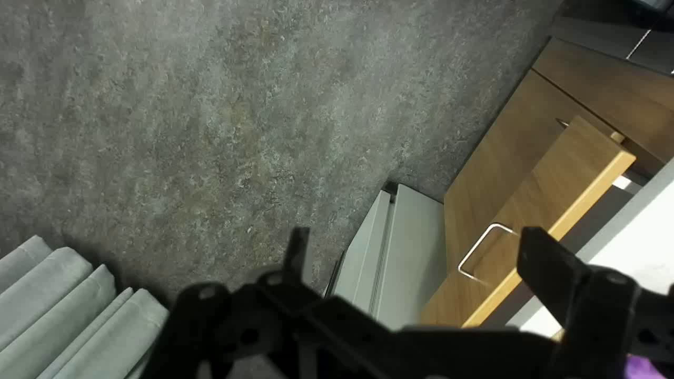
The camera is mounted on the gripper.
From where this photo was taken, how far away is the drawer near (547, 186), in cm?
52.8 centimetres

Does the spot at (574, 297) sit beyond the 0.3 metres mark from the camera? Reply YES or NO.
NO

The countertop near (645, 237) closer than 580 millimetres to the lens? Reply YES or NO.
YES

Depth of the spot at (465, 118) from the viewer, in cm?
126.5 centimetres

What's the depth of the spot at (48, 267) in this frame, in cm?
178.1 centimetres

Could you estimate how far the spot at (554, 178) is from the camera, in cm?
52.1 centimetres

